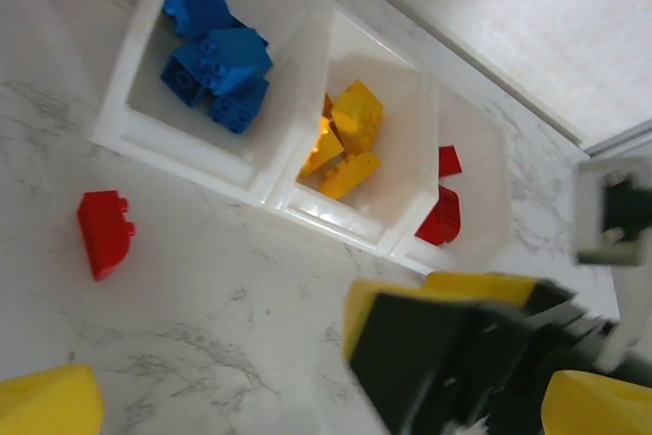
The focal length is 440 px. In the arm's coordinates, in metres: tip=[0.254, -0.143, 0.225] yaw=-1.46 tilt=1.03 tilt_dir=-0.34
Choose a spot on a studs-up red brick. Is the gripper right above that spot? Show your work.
Studs-up red brick: at (107, 232)
Spot straight below the gripper: (108, 408)
Offset right in the image ≈ -0.023 m
Offset up in the image ≈ 0.096 m
Image right, in the arm's axes = (cos(yaw), sin(yaw)) = (cos(-1.46), sin(-1.46)) = (0.111, -0.994)
Image up, in the arm's axes = (-sin(yaw), cos(yaw)) = (0.994, 0.111)
Move = offset right × image right + offset up × image up = -0.023 × (0.111, -0.994) + 0.096 × (0.994, 0.111) = (0.093, 0.034) m
Target = tip + move = (0.254, -0.143) + (0.093, 0.034) = (0.347, -0.109) m
Distance to move = √(0.093² + 0.034²) = 0.099 m
Lined up (within 0.02 m)? 0.099 ≥ 0.02, so no
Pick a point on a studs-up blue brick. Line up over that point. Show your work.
Studs-up blue brick: at (235, 58)
Spot straight below the gripper: (108, 408)
Offset right in the image ≈ 0.031 m
Offset up in the image ≈ 0.229 m
Image right, in the arm's axes = (cos(yaw), sin(yaw)) = (cos(-1.46), sin(-1.46)) = (0.111, -0.994)
Image up, in the arm's axes = (-sin(yaw), cos(yaw)) = (0.994, 0.111)
Move = offset right × image right + offset up × image up = 0.031 × (0.111, -0.994) + 0.229 × (0.994, 0.111) = (0.231, -0.005) m
Target = tip + move = (0.254, -0.143) + (0.231, -0.005) = (0.485, -0.148) m
Distance to move = √(0.231² + (-0.005)²) = 0.231 m
Already lined up (within 0.02 m)? 0.231 ≥ 0.02, so no
